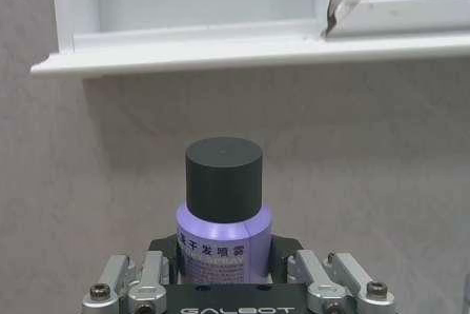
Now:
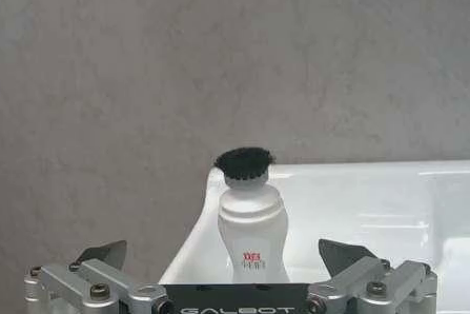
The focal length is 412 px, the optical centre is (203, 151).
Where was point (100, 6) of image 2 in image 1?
[75, 212]
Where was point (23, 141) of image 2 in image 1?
out of view
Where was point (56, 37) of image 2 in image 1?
[34, 228]
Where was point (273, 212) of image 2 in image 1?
out of view
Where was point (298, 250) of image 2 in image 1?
out of view
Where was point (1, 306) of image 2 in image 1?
out of view
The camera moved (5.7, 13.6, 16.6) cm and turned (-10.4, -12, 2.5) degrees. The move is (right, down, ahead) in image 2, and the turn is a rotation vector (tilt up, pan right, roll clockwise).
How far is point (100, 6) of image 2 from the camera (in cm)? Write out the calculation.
In image 1: (75, 212)
Lens distortion: small
Without the rotation = (75, 212) rotated by (10.4, 12, -2.5) degrees = (167, 139)
Disparity in y = 139 - 6 = 133 px
Pixels from centre = 139 - 151 = -12 px
Depth = (focal length * move down - pixels from centre * move ahead) / disparity = (412 * 13.6 - (-12) * 16.6) / 133 = (5603.2 - (-199.2)) / 133 = 5802.4 / 133 = 43.6 cm
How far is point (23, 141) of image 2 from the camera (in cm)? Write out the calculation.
In image 1: out of view, so can't triangulate
Depth ≈ 52.9 cm
